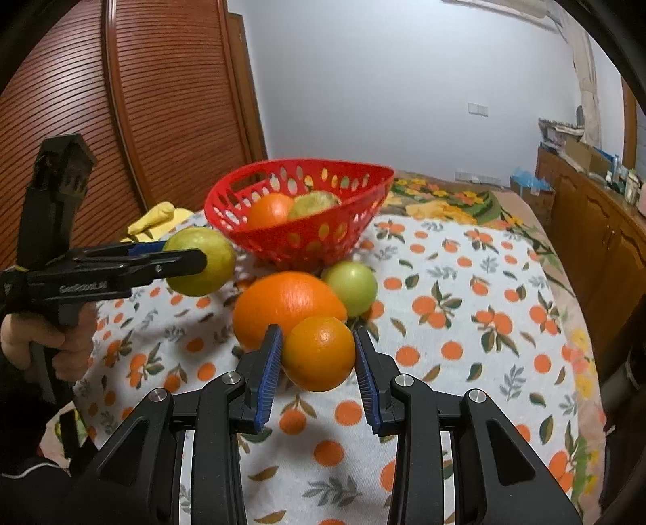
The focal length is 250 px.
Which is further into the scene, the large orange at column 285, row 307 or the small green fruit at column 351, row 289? the small green fruit
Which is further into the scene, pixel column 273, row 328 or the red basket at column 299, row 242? the red basket at column 299, row 242
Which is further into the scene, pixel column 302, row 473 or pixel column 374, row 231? pixel column 374, row 231
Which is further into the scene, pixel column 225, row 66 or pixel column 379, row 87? pixel column 379, row 87
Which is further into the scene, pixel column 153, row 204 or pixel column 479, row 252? pixel column 153, row 204
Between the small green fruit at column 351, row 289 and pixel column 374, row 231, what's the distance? 17.1 centimeters
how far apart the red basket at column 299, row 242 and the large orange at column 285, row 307 8.1 centimeters
